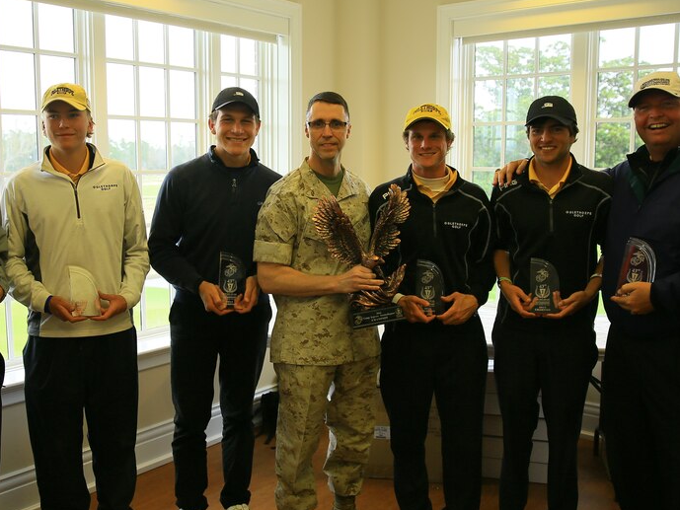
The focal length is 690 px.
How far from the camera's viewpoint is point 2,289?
2.19 metres

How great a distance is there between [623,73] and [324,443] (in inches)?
102

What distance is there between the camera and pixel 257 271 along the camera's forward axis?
7.95ft

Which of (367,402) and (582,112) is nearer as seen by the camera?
(367,402)

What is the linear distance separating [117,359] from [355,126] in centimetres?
246

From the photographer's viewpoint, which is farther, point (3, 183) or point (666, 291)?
point (3, 183)

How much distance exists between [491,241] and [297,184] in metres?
0.72

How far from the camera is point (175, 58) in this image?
3644 millimetres

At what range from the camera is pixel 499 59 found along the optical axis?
422cm

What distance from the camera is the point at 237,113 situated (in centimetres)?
249

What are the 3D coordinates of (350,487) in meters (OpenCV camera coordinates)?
(0.04, 0.86, 2.56)

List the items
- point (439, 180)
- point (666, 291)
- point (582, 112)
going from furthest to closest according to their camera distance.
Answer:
point (582, 112), point (439, 180), point (666, 291)

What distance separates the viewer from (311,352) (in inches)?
91.0

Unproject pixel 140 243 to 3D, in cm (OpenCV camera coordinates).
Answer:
(-73, -4, 249)

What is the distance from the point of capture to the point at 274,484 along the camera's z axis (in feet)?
10.6

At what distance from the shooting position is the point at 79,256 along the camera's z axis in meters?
2.31

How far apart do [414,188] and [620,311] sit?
78cm

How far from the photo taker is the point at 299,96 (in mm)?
4158

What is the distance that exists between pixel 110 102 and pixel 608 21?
2.61 meters

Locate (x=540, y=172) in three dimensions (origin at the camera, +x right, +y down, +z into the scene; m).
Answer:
(0.70, -0.29, 2.46)

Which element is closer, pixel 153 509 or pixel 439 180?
pixel 439 180

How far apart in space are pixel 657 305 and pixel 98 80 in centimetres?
259

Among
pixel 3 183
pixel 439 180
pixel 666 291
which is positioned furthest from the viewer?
pixel 3 183
